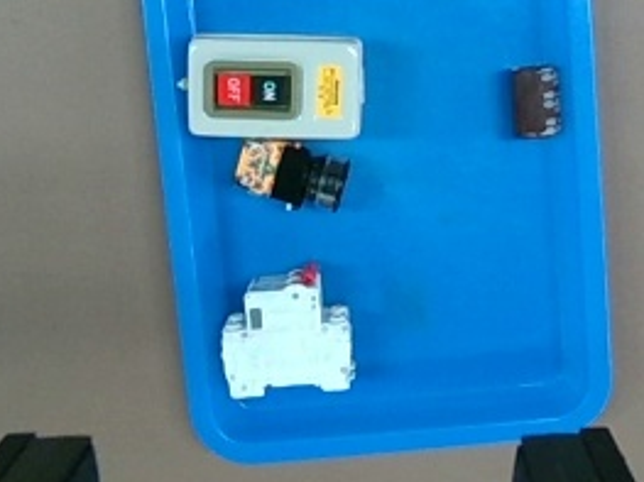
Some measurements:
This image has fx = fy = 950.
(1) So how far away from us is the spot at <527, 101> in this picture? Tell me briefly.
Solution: From where the picture was taken, the spot at <527, 101> is about 22.0 in away.
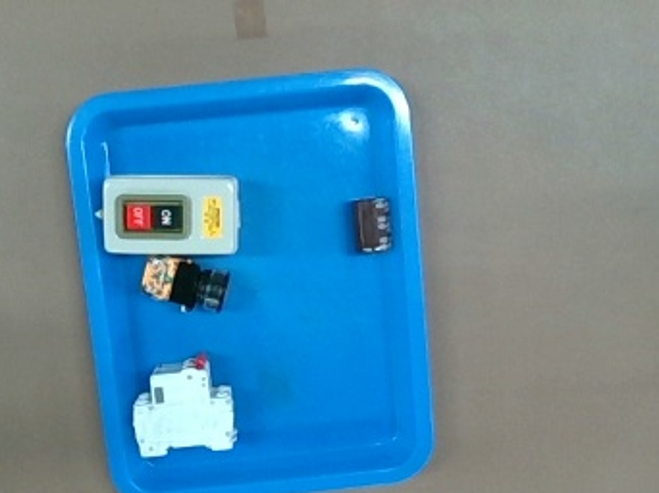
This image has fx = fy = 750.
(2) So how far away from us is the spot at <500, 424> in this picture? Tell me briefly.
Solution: From where the picture was taken, the spot at <500, 424> is about 25.3 in away.
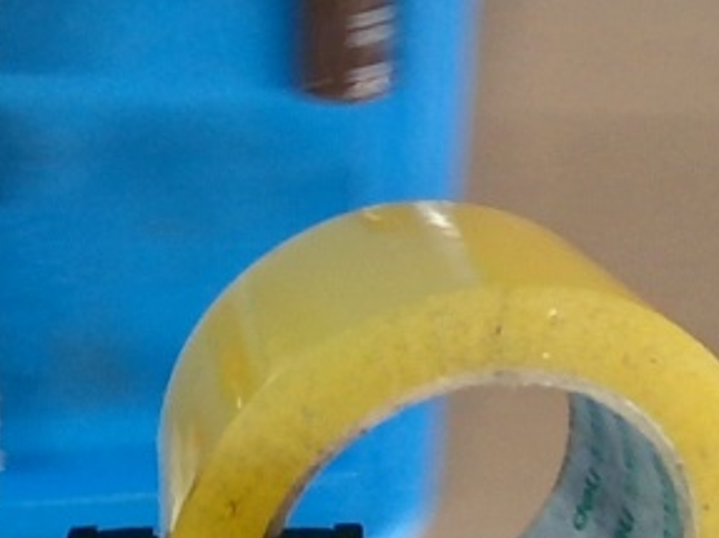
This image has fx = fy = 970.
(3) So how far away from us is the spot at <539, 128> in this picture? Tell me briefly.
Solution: From where the picture was taken, the spot at <539, 128> is about 13.2 in away.
